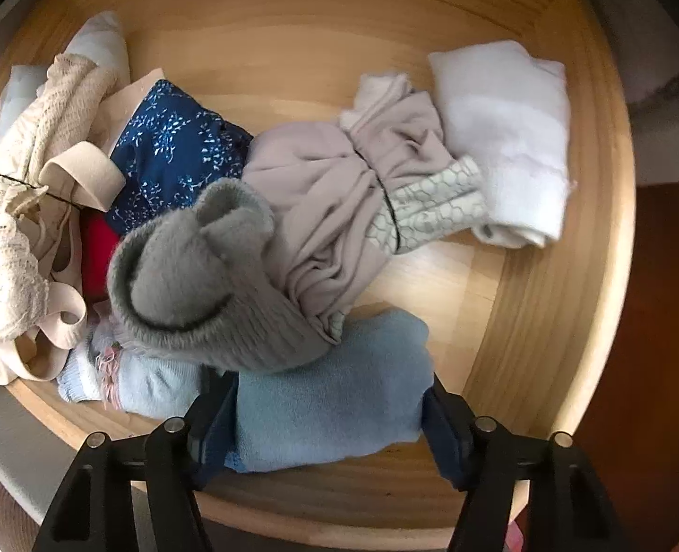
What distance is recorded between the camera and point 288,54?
0.478 ft

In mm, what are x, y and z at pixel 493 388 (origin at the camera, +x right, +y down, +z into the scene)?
(79, 56, 125)

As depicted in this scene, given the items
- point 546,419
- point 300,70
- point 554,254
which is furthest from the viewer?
point 300,70

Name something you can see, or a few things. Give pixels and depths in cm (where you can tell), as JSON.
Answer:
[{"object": "grey fuzzy roll", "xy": [198, 273]}, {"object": "folded light blue garment", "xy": [330, 386], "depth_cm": 9.1}, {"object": "cream lace bra", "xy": [9, 235]}]

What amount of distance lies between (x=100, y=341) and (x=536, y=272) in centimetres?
22.1

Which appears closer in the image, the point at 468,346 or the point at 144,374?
the point at 144,374

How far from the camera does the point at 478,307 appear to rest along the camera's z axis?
15.9cm

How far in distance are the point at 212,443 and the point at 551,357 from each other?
122 mm

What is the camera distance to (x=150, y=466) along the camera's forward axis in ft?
0.15

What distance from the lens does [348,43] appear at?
145mm

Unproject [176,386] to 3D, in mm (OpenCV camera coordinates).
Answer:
(-72, 48, 107)

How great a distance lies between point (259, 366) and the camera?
0.08 meters

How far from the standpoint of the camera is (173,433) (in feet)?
0.20

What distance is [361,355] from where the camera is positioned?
97 mm

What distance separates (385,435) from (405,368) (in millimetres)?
25

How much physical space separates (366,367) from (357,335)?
1.2cm

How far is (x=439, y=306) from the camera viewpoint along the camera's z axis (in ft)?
0.53

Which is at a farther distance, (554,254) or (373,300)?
(373,300)
